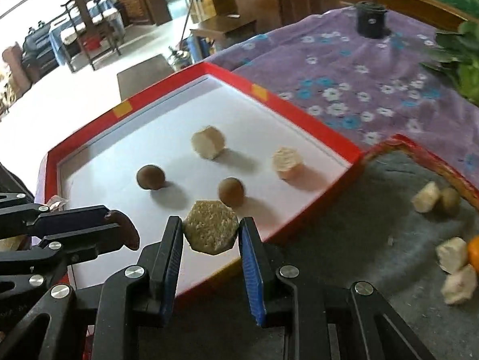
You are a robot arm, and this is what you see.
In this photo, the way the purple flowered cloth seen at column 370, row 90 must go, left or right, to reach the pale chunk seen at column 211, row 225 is left.
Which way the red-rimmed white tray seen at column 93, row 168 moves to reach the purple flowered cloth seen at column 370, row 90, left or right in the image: right.
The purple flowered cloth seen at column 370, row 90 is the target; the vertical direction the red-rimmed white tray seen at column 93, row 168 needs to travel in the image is up.
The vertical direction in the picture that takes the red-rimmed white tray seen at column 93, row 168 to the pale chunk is down.
